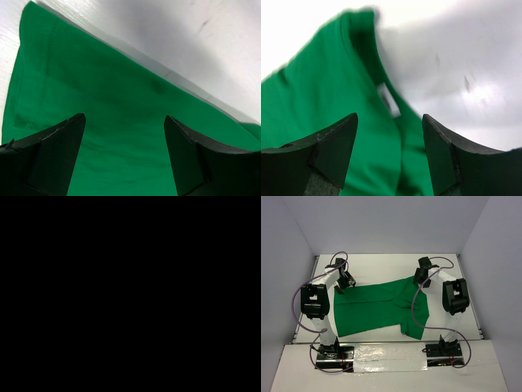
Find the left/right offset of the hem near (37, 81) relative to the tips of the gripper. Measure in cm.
left: 8.7 centimeters

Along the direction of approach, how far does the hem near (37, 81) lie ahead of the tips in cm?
roughly 3.1 centimeters

